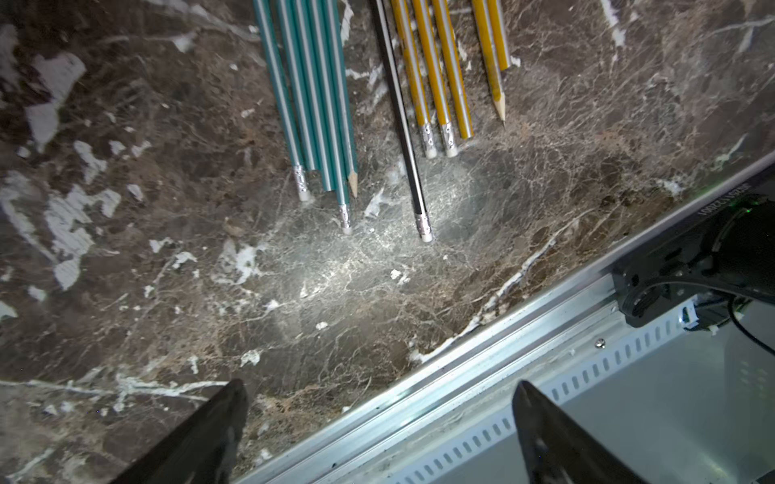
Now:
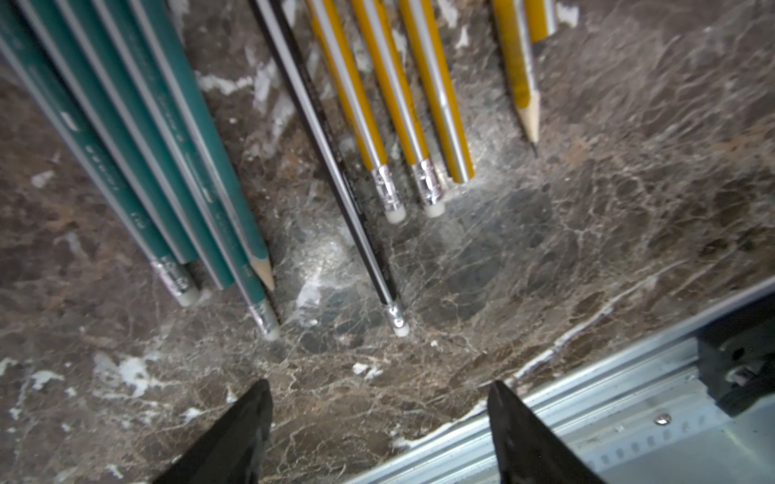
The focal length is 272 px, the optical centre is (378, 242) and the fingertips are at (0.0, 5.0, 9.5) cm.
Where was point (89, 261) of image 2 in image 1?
[251, 168]
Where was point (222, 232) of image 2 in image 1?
[339, 152]
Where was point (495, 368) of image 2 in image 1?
[484, 285]
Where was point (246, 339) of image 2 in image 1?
[326, 239]
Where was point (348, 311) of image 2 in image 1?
[395, 223]
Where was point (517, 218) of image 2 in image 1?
[495, 167]
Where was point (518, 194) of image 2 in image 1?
[496, 152]
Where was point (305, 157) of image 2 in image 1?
[386, 117]
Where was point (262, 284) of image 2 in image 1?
[351, 193]
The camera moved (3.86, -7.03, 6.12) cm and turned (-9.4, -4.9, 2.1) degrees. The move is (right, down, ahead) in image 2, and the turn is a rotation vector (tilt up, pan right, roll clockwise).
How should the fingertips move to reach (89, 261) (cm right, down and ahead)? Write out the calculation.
Match in image 1: (251, 168)
Lens distortion: small
With the camera's turn undone = (251, 168) rotated by (9.4, 4.9, -2.1) degrees = (268, 126)
Parallax in x = 268 - 89 = 179 px
Pixels from centre = 268 - 378 = -110 px
Depth = (focal length × move right - pixels from centre × move ahead) / parallax = (272 × 3.86 - (-110) × 6.12) / 179 = (1049.92 - (-673.2)) / 179 = 1723.12 / 179 = 9.6 cm
Right of the camera = (x - centre x) × depth / focal length = (89 - 378) × 9.6 / 272 = -10.2 cm
Down from the camera = (y - centre y) × depth / focal length = (261 - 242) × 9.6 / 272 = 0.7 cm
Offset = (right, down, depth) - fingertips = (-10.2, 0.7, 9.6) - (0.0, 5.0, 9.5) = (-10.2, -4.3, 0.1) cm
Would closing now pinch that exact spot? no
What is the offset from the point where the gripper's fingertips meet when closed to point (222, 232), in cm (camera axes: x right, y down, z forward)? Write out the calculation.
Match in image 1: (339, 152)
Lens distortion: small
With the camera's turn undone = (339, 152) rotated by (9.4, 4.9, -2.1) degrees = (356, 101)
Parallax in x = 356 - 222 = 134 px
Pixels from centre = 356 - 378 = -22 px
Depth = (focal length × move right - pixels from centre × move ahead) / parallax = (272 × 3.86 - (-22) × 6.12) / 134 = (1049.92 - (-134.64)) / 134 = 1184.56 / 134 = 8.8 cm
Right of the camera = (x - centre x) × depth / focal length = (222 - 378) × 8.8 / 272 = -5.0 cm
Down from the camera = (y - centre y) × depth / focal length = (232 - 242) × 8.8 / 272 = -0.3 cm
Offset = (right, down, depth) - fingertips = (-5.0, -0.3, 8.8) - (0.0, 5.0, 9.5) = (-5.0, -5.3, -0.7) cm
Would closing now pinch that exact spot? no
